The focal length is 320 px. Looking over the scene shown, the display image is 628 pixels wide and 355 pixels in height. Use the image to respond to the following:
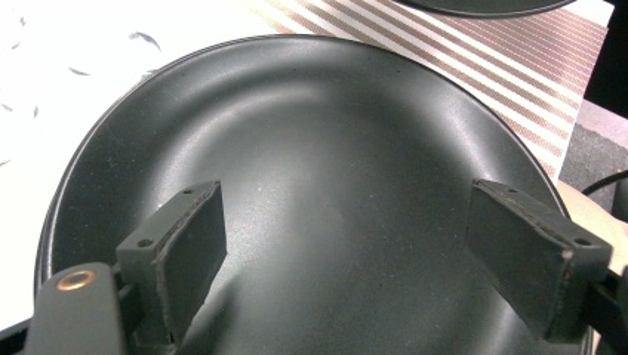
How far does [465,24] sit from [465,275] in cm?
26.2

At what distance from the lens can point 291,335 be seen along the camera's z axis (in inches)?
4.77

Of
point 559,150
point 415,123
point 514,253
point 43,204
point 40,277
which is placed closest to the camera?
point 514,253

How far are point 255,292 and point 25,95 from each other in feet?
0.559

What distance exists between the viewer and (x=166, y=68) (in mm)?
159

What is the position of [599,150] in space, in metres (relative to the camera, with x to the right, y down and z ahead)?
(1.154, -0.112, 1.292)

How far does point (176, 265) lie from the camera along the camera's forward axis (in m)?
0.069

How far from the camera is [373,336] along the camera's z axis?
0.125 m

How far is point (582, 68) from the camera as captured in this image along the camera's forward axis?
296 millimetres

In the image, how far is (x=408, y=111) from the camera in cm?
18.8

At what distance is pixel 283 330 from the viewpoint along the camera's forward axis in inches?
4.79

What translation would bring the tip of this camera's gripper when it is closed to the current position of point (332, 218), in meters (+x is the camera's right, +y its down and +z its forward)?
(-0.001, 0.012, 0.037)

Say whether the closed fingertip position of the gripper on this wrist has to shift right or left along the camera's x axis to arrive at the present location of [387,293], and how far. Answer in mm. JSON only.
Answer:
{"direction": "right", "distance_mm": 21}

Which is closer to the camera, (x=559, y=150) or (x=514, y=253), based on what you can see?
(x=514, y=253)

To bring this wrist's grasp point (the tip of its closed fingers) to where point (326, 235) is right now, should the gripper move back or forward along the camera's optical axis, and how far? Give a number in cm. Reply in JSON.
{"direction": "forward", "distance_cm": 3.2}

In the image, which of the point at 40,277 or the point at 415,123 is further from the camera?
the point at 415,123

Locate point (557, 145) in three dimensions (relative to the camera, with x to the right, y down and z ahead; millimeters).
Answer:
(177, -23, 231)

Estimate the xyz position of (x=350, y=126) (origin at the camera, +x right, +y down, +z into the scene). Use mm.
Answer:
(20, -29, 181)

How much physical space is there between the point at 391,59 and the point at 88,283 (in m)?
0.186

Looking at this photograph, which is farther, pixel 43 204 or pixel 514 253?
pixel 43 204

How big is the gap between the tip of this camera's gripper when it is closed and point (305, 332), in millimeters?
54

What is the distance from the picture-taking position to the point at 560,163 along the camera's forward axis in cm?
22.1

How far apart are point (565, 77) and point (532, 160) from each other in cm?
18.2

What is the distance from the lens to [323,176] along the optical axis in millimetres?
161

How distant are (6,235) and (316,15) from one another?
0.817 ft

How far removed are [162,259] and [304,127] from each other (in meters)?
0.123

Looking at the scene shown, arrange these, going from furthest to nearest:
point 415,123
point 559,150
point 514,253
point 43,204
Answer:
1. point 559,150
2. point 415,123
3. point 43,204
4. point 514,253
